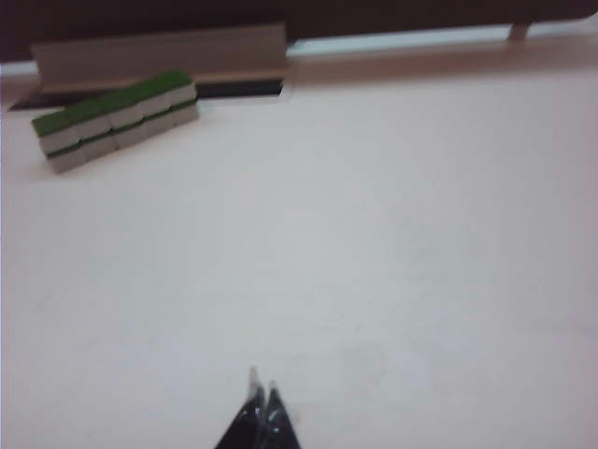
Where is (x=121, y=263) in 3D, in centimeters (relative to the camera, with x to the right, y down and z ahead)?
(-13.7, 3.0, 32.0)

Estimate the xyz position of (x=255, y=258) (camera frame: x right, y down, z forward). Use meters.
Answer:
(-0.036, 0.026, 0.311)

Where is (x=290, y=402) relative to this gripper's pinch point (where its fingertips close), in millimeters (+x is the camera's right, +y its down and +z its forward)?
(1, 57, 129)

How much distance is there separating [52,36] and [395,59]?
493 millimetres

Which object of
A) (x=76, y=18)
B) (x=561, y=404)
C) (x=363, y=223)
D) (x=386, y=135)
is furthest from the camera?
(x=76, y=18)

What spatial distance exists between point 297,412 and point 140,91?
37.9cm

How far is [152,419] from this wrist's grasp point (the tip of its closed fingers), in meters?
0.160

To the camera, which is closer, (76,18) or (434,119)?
(434,119)

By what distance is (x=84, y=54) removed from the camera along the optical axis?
607 mm

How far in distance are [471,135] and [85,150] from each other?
0.388m

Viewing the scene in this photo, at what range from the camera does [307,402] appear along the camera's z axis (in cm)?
22.3

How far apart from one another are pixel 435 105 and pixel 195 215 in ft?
0.952

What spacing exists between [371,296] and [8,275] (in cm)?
26.9

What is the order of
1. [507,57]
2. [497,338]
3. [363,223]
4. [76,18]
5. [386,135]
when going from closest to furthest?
[497,338] → [363,223] → [386,135] → [507,57] → [76,18]

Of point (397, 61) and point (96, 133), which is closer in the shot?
point (96, 133)

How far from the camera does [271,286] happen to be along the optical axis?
28.8 centimetres

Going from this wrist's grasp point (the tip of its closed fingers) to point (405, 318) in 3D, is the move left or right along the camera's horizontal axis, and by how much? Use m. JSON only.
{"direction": "right", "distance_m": 0.071}

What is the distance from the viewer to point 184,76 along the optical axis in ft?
1.581

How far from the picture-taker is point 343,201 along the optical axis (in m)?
0.353

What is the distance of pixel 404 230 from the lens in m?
0.320

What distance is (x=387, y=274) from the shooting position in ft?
0.943

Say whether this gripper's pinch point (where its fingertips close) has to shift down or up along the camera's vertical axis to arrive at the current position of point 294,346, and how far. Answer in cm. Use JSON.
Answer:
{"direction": "down", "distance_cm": 3.6}

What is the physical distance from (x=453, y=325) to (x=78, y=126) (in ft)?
1.276

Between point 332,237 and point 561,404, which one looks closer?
point 561,404

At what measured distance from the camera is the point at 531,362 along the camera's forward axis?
230mm

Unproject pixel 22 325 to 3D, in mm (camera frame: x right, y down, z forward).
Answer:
(-186, 68, 281)

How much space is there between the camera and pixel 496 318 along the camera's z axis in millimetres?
253
